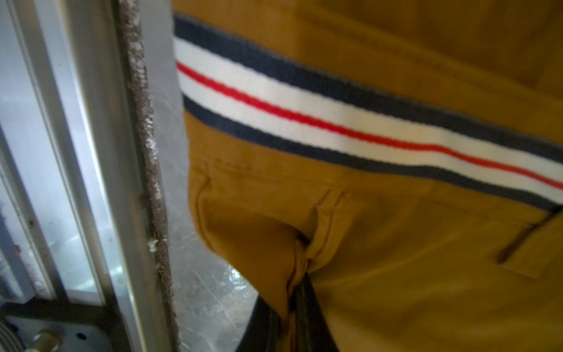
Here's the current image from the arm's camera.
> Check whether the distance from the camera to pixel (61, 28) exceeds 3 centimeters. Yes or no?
yes
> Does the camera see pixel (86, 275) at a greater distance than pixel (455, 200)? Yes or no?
yes
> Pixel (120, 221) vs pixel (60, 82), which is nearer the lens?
pixel (60, 82)
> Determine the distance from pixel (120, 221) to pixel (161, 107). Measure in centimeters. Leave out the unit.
6.4
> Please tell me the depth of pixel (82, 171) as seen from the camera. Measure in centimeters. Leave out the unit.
8.9
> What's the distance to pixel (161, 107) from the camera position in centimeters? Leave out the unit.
7.6
